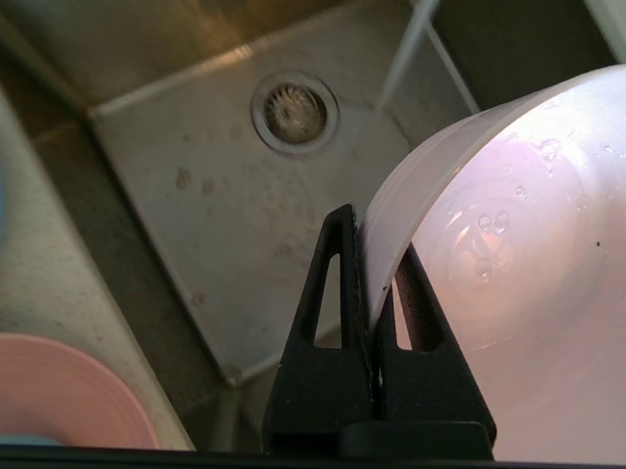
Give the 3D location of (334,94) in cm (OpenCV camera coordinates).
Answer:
(3.0, -18.9, 57.5)

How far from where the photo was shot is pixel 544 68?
1.526 feet

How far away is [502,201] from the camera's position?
159 mm

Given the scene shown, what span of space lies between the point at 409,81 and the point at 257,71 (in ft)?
0.696

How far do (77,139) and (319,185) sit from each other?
0.920 feet

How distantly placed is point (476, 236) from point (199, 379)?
1.189 ft

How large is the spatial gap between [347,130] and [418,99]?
0.375ft

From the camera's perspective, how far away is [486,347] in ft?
0.563

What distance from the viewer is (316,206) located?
550mm

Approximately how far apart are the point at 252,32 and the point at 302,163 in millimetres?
170

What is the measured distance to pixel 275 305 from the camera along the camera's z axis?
0.525 m

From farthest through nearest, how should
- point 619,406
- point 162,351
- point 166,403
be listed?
point 162,351
point 166,403
point 619,406

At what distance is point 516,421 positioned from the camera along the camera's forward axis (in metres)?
0.154

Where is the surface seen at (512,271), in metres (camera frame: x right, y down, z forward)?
(0.079, 0.014, 0.167)

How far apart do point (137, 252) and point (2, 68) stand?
19.7cm

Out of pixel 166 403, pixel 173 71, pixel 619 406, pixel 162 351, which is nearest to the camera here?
pixel 619 406

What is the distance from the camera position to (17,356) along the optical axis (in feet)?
0.871

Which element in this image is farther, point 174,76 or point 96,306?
point 174,76

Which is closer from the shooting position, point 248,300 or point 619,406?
point 619,406

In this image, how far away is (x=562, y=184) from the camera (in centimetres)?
15.7

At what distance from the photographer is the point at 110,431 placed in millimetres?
273

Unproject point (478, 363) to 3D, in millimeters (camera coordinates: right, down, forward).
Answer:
(67, 51, 169)

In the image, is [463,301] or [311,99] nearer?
[463,301]
